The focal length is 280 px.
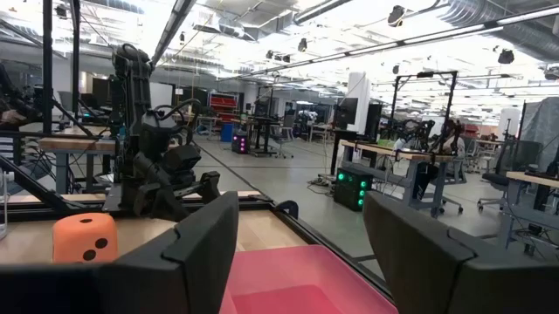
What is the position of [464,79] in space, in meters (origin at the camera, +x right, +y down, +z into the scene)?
(3.549, -1.449, 5.371)

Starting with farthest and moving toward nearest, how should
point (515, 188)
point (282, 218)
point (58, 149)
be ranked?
point (515, 188) > point (58, 149) > point (282, 218)

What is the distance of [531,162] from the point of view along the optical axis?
3.285 metres

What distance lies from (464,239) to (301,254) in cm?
43.8

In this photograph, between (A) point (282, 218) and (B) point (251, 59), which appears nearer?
(A) point (282, 218)

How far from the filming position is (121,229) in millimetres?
606

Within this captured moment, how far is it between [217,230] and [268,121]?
5951mm

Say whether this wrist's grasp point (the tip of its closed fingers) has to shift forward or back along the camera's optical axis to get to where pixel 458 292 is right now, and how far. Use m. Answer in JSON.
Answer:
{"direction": "back", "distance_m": 0.050}

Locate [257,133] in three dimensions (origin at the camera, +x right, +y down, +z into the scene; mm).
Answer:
(-457, -482, 6079)

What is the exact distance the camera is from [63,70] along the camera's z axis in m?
4.145

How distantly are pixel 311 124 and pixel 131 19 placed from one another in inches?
154.64

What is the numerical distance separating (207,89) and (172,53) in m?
0.957

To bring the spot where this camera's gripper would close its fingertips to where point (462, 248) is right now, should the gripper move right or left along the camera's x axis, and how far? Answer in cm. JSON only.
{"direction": "right", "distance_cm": 3.1}

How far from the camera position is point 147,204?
491mm

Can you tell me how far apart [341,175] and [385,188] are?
657 millimetres

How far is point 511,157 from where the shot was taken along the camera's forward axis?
11.562 ft

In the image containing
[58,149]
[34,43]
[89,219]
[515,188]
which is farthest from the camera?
[34,43]

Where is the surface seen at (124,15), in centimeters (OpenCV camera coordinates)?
(-272.6, -248.3, 496.8)

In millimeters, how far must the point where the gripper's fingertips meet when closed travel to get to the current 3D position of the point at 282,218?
673

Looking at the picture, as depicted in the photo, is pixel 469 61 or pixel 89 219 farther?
pixel 469 61

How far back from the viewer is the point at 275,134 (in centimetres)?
616.1

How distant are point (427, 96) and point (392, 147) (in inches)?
78.97

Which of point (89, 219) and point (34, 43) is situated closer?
point (89, 219)

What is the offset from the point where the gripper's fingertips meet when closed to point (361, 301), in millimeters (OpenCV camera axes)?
(109, 194, 300)

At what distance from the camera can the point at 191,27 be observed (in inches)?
214.13

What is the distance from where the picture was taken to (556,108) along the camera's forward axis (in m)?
3.193

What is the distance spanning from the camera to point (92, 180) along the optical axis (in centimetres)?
296.8
